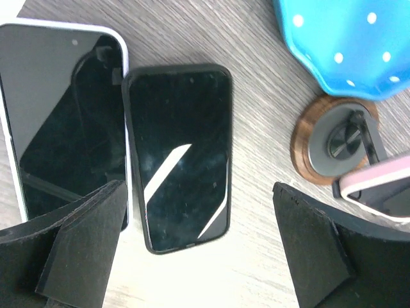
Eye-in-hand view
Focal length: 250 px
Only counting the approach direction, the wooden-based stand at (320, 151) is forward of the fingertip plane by 0.065 metres.
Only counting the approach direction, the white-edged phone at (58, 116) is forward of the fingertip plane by 0.040 metres.
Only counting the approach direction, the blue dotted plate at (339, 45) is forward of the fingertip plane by 0.109 metres.
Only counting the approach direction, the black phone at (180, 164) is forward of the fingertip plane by 0.038 metres.
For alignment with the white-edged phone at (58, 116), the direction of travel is left.
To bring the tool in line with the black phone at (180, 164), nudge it left.
